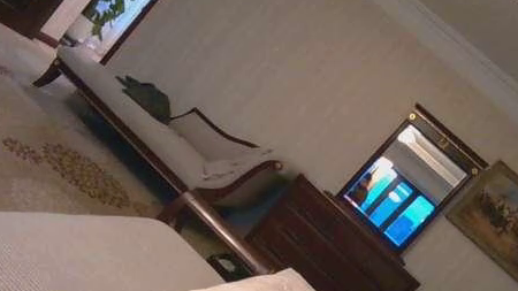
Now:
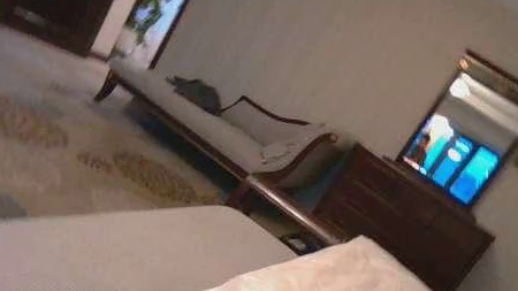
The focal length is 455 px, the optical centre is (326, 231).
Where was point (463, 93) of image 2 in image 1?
[409, 141]
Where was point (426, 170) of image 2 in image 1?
[364, 210]
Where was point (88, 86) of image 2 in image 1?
[28, 69]
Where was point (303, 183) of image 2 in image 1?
[240, 206]
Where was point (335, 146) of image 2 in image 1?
[279, 174]
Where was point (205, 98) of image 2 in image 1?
[155, 103]
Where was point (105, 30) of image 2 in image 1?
[58, 15]
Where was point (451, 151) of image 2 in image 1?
[391, 194]
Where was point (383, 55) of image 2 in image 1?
[339, 94]
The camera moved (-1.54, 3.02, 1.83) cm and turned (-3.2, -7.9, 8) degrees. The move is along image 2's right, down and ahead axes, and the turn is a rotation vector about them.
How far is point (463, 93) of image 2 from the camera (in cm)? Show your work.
Match in image 1: (409, 141)
Lens distortion: small
Corrected for the turn = (409, 141) rotated by (3.2, 7.9, -8) degrees = (461, 95)
Parallax in x = 461 - 463 = -2 px, too small to triangulate
Estimated depth ≈ 339.3 cm
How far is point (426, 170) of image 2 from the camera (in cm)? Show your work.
Match in image 1: (364, 210)
Lens distortion: small
Corrected for the turn = (364, 210) rotated by (3.2, 7.9, -8) degrees = (423, 174)
Parallax in y = 174 - 170 = 4 px, too small to triangulate
Estimated depth ≈ 351.3 cm
